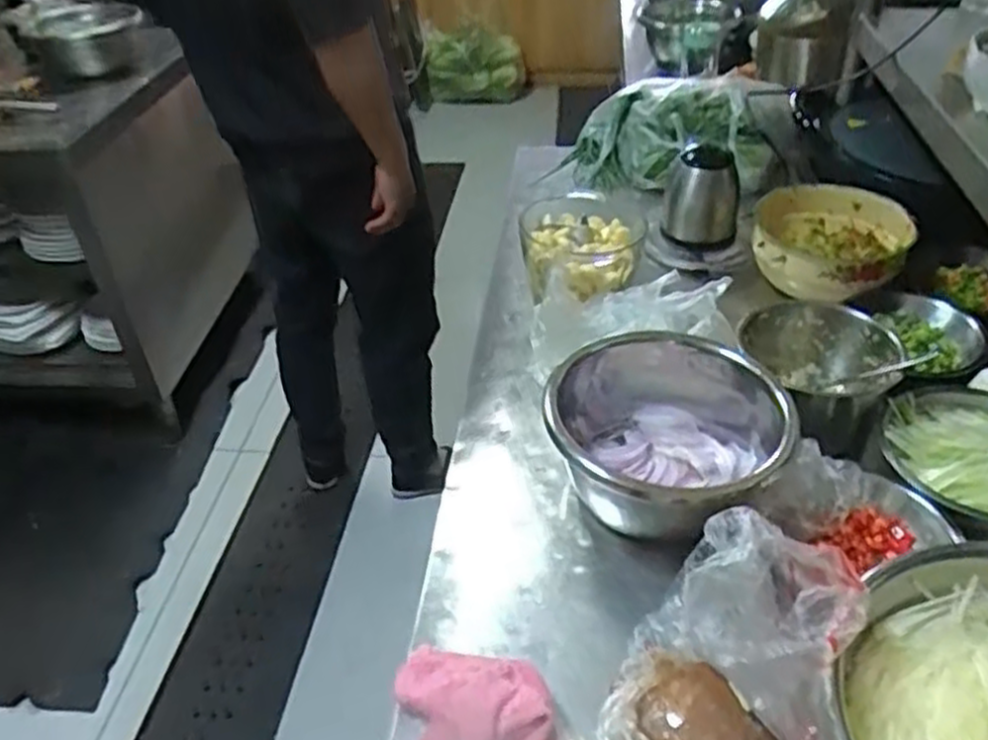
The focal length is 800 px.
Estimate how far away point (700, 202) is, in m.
1.05
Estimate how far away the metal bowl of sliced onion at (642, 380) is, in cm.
73.0
